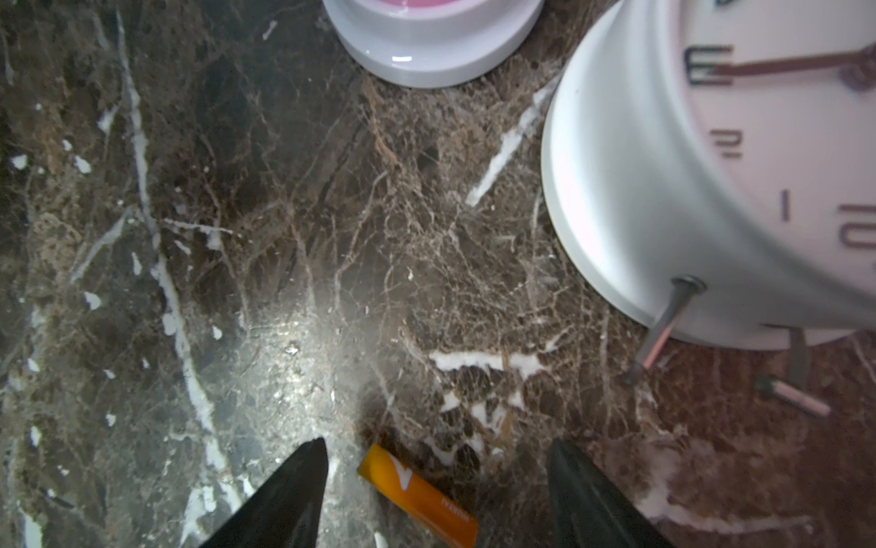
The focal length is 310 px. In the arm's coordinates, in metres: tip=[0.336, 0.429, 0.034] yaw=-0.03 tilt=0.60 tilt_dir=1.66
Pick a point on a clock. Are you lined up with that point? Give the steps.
Clock: at (710, 139)
Spot straight below the gripper: (434, 441)
Gap right in the image ≈ 0.057 m
Gap up in the image ≈ 0.071 m
Image right, in the arm's axes = (cos(yaw), sin(yaw)) = (cos(-0.03), sin(-0.03)) = (1.000, -0.030)
Image up, in the arm's axes = (-sin(yaw), cos(yaw)) = (0.030, 1.000)
Move = gap right * image right + gap up * image up = 0.057 * (1.000, -0.030) + 0.071 * (0.030, 1.000) = (0.059, 0.069) m
Target = tip + move = (0.336, 0.429) + (0.059, 0.069) = (0.395, 0.498) m
Distance to move = sqrt(0.059^2 + 0.069^2) = 0.091 m
Lined up (within 0.02 m)? 0.091 >= 0.02, so no
